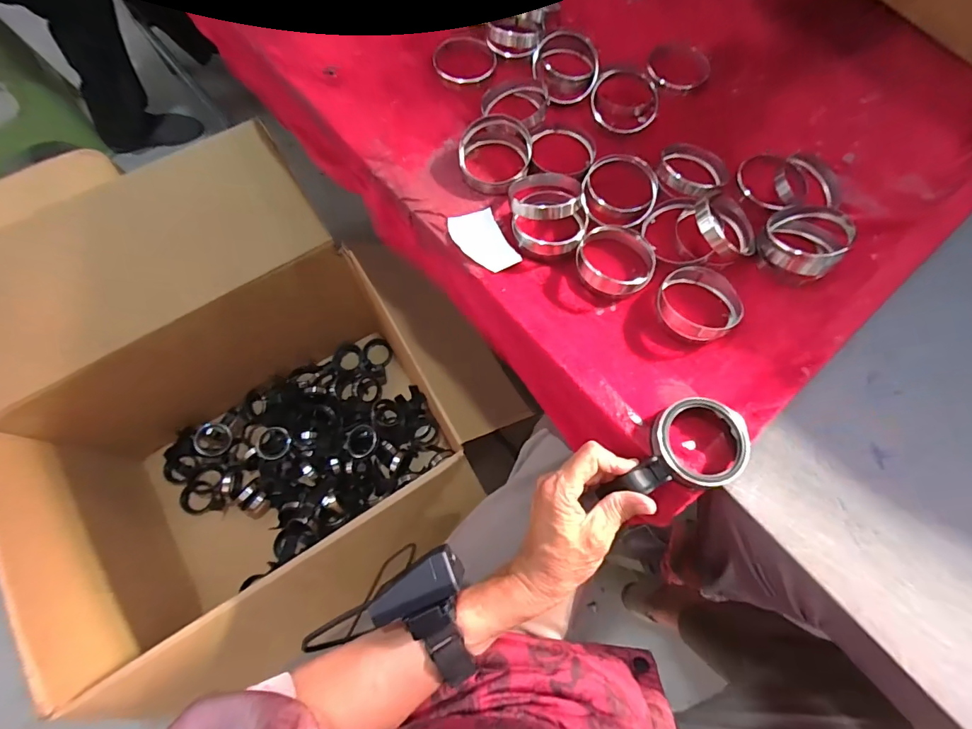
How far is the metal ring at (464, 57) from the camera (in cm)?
51.9
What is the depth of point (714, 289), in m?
0.403
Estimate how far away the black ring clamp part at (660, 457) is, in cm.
36.8
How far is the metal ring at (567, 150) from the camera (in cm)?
47.9
